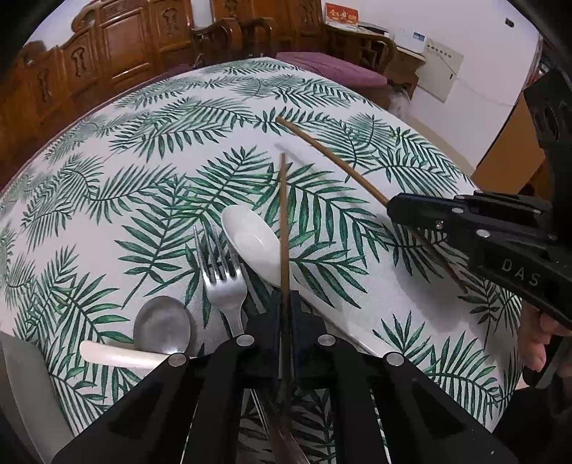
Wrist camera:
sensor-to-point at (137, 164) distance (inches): 7.6
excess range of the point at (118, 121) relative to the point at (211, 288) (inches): 4.8
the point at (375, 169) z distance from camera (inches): 8.2
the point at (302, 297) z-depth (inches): 5.3
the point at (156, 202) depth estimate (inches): 6.6
